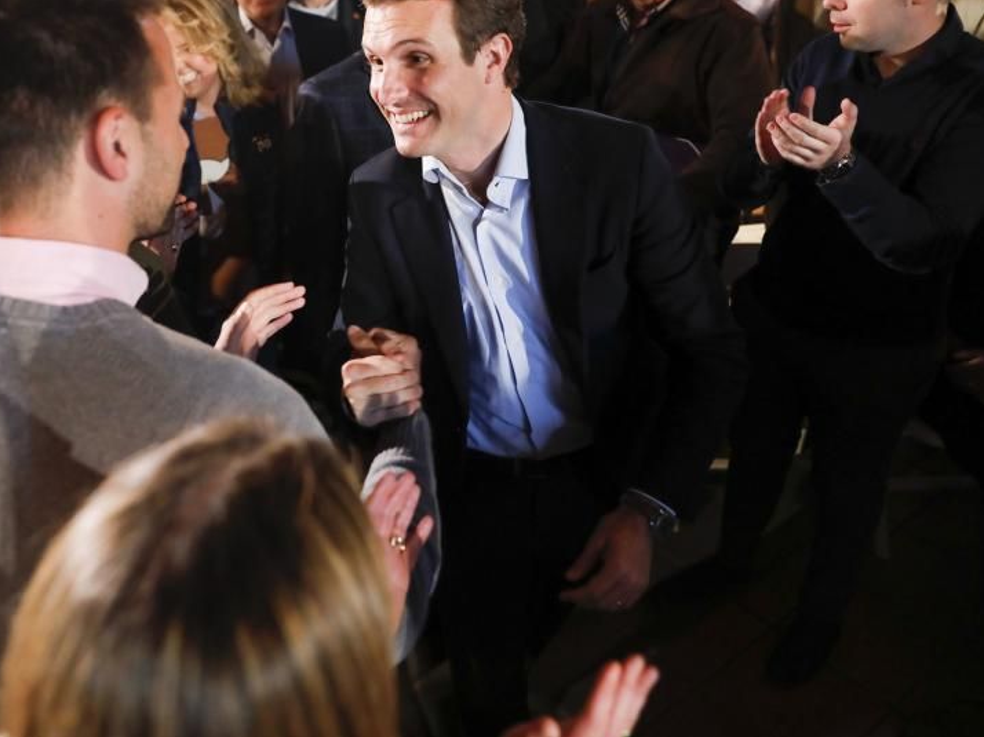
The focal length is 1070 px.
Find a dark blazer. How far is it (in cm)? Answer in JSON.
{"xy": [590, 298], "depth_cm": 160.6}
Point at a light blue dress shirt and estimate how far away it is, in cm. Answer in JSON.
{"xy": [507, 314], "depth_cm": 165.4}
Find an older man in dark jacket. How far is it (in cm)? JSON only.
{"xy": [670, 59], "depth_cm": 256.8}
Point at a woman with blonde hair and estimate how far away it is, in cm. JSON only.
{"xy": [225, 157], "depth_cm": 247.8}
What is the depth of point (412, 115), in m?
1.632
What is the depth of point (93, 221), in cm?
107.0
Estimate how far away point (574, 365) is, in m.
1.646
